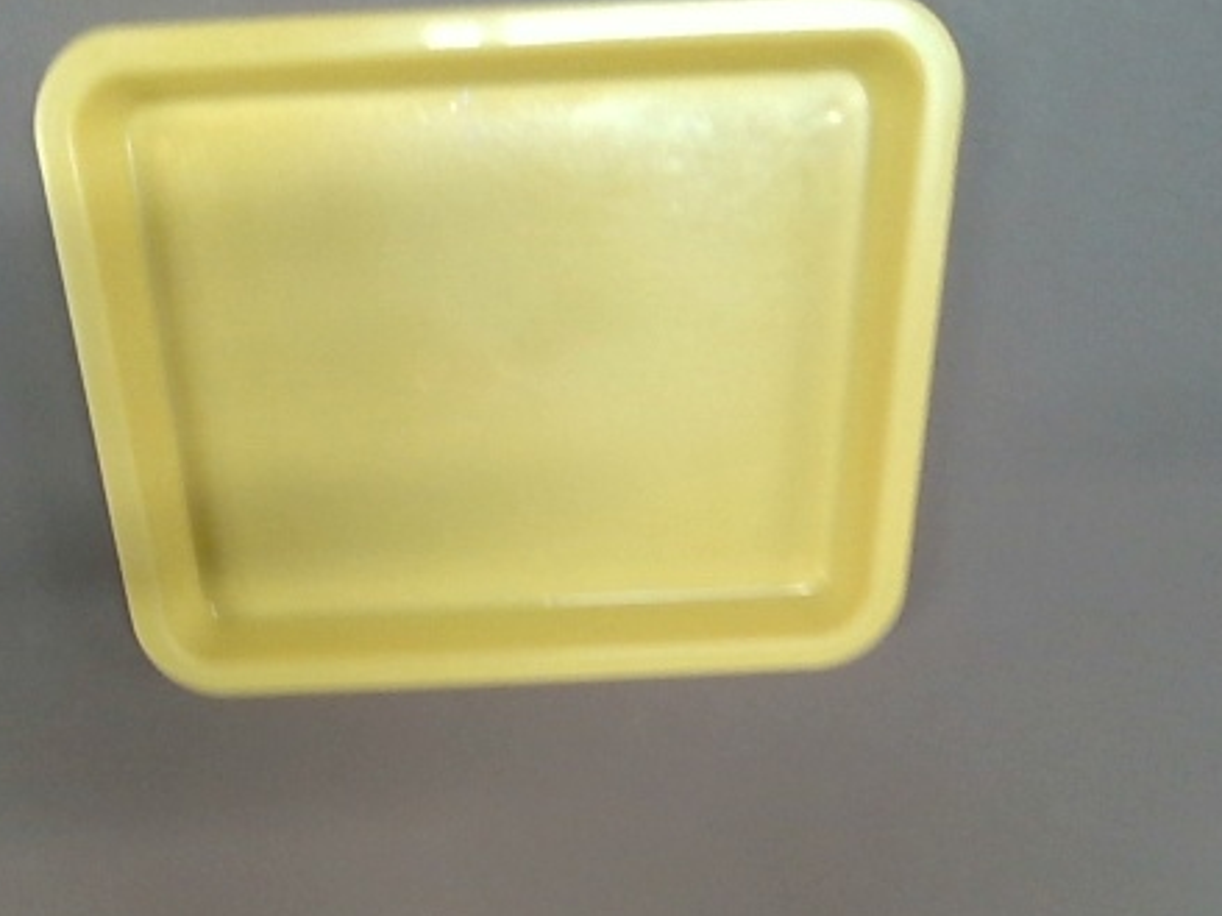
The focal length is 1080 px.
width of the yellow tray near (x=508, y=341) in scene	33.5 cm
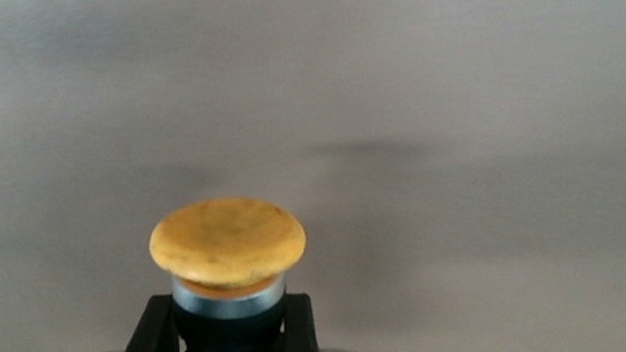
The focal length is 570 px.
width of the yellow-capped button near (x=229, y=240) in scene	3.7 cm
